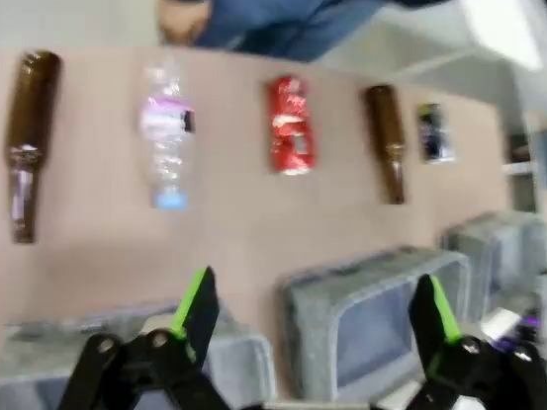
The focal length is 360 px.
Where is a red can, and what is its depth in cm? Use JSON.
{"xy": [291, 138], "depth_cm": 44.3}
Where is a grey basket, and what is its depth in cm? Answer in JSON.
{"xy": [494, 242], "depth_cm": 56.2}
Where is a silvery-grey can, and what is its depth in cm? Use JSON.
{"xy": [431, 131], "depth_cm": 62.4}
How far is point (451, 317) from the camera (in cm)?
10.7
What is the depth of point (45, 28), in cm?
95.2
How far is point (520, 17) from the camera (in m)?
1.158
